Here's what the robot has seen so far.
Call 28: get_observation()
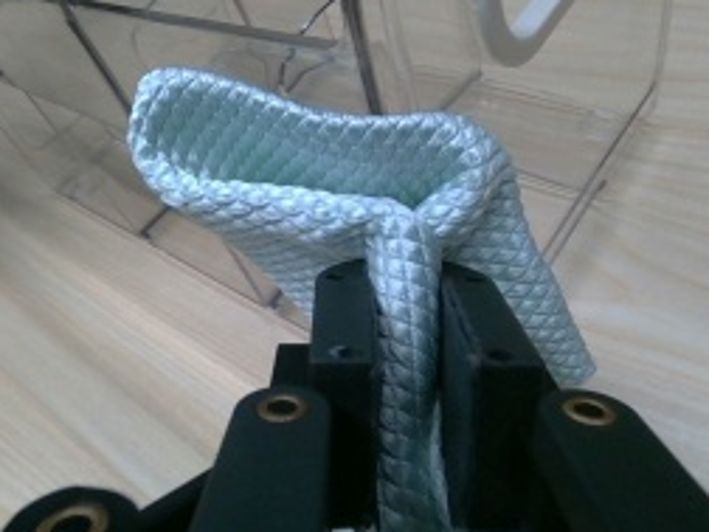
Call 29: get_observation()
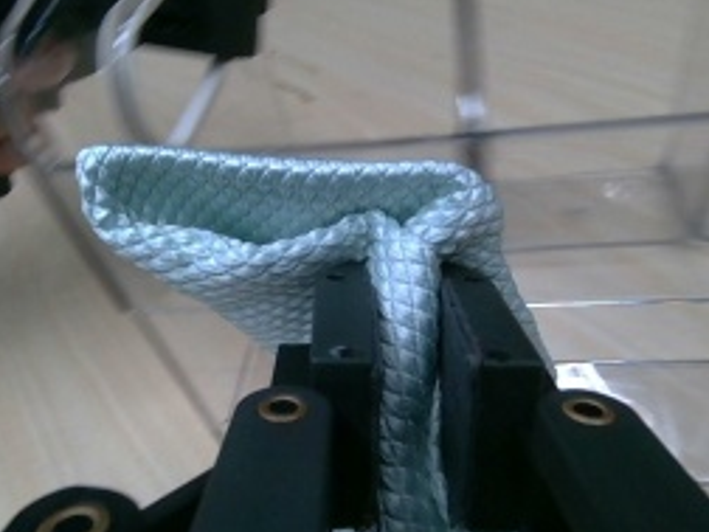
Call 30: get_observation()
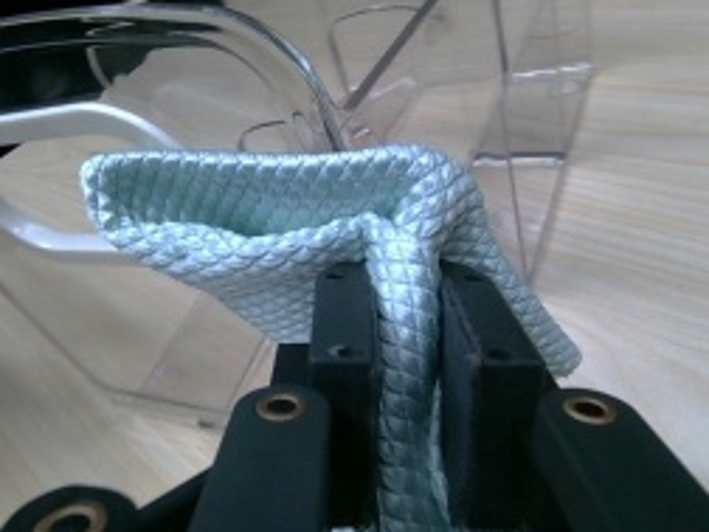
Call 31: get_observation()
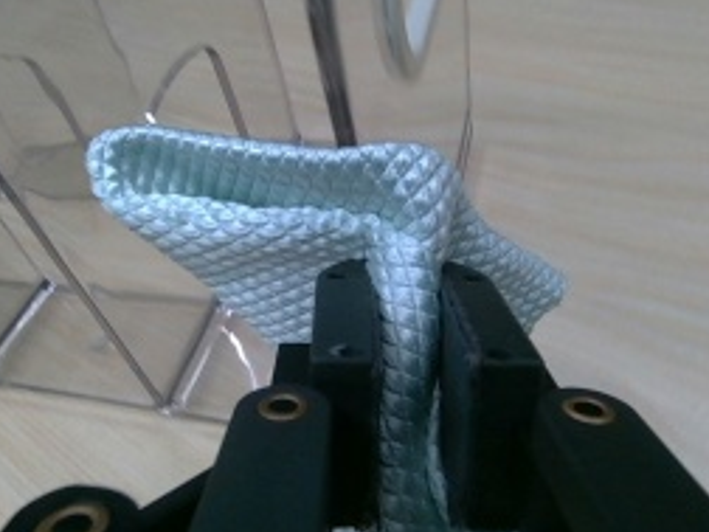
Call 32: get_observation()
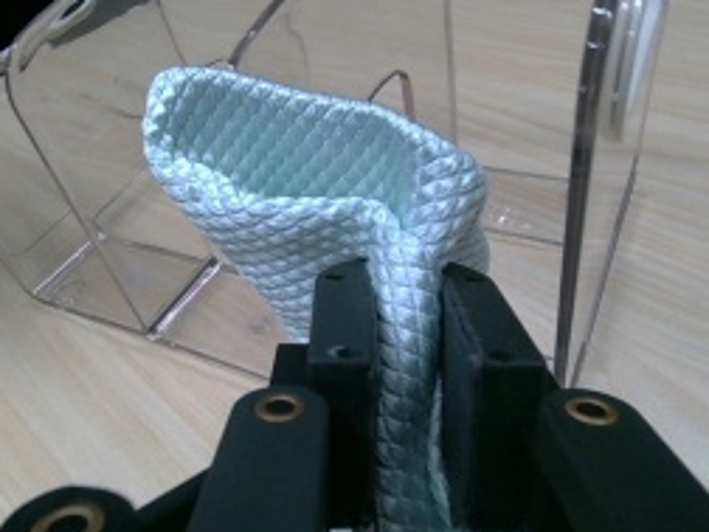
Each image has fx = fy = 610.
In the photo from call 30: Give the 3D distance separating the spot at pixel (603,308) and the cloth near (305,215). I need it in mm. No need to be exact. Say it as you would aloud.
one hundred thirty-six millimetres
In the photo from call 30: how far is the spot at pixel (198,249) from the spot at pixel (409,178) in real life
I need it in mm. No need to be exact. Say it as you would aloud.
forty millimetres
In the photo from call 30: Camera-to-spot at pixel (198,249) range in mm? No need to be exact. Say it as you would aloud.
one hundred ten millimetres
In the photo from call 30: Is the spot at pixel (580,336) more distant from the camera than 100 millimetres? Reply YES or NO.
YES
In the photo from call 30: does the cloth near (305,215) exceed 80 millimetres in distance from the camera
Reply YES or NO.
YES
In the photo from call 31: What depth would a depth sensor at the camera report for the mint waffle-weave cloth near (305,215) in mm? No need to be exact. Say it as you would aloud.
one hundred four millimetres
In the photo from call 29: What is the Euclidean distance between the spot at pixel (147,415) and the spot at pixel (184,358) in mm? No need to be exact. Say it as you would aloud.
twenty-six millimetres
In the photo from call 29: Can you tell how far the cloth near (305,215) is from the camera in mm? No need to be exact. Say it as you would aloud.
one hundred twelve millimetres
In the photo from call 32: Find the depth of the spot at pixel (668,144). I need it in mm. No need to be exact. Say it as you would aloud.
two hundred eighty-five millimetres
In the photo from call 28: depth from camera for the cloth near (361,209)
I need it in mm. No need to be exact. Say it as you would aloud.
ninety-seven millimetres
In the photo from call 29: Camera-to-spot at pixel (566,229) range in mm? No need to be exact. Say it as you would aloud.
two hundred fifty-six millimetres
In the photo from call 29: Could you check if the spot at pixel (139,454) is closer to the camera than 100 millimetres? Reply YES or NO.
NO
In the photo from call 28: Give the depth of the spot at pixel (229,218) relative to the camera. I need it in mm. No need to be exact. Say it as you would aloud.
one hundred three millimetres
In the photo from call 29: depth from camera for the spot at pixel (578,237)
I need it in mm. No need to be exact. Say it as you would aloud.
two hundred fifty-one millimetres
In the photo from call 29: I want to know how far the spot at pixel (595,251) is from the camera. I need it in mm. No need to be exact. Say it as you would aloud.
two hundred forty-four millimetres
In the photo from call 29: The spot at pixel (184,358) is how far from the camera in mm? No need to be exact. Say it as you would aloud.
two hundred forty-one millimetres
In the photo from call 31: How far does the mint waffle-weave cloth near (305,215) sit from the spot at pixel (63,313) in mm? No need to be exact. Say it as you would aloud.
one hundred seventy-four millimetres
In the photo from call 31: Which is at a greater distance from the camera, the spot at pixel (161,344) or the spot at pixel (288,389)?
the spot at pixel (161,344)
